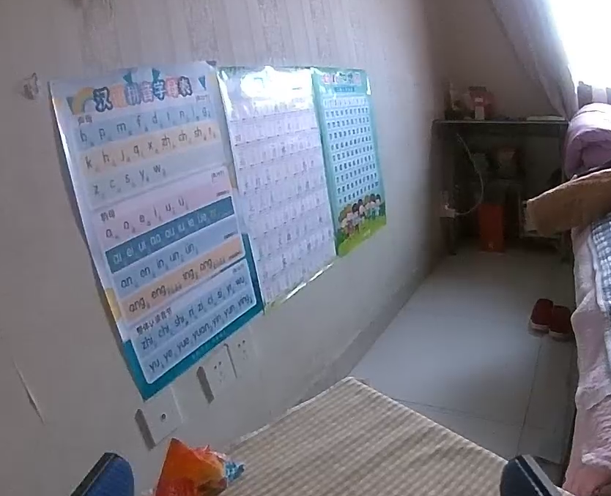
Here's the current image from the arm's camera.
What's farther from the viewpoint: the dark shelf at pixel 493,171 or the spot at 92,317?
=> The dark shelf at pixel 493,171.
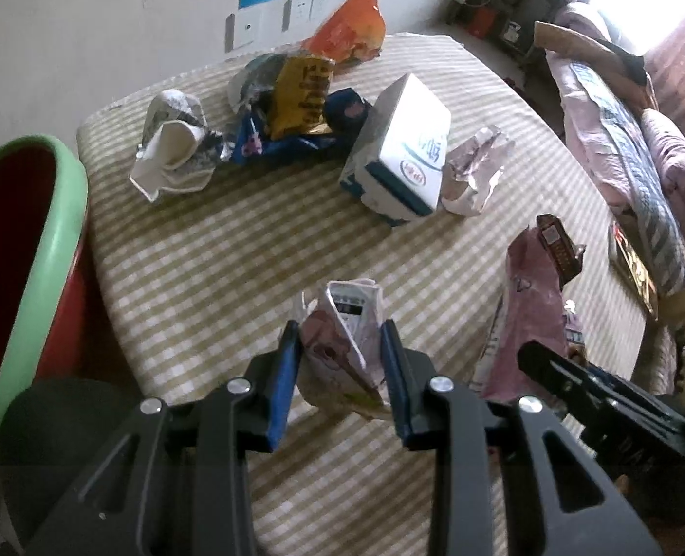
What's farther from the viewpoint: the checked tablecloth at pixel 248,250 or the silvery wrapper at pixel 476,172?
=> The silvery wrapper.
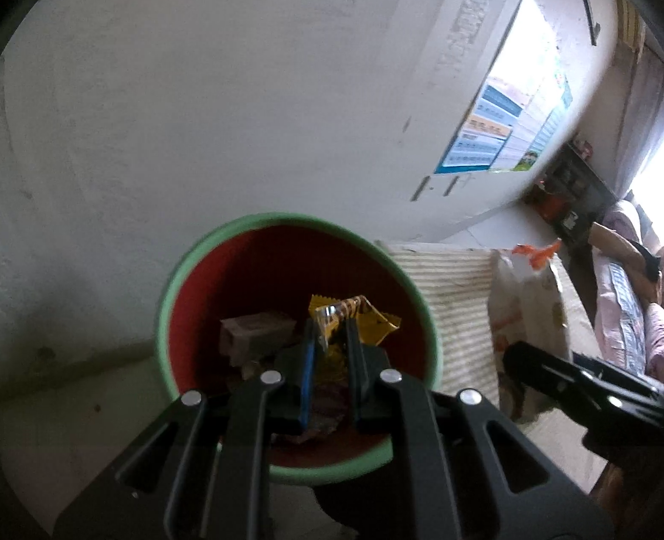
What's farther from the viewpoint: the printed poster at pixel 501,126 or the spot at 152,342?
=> The printed poster at pixel 501,126.
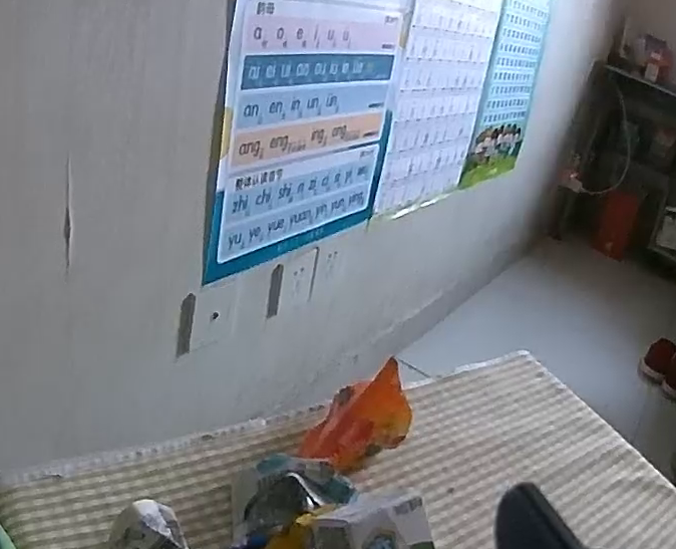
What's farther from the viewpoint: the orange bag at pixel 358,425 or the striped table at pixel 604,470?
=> The striped table.
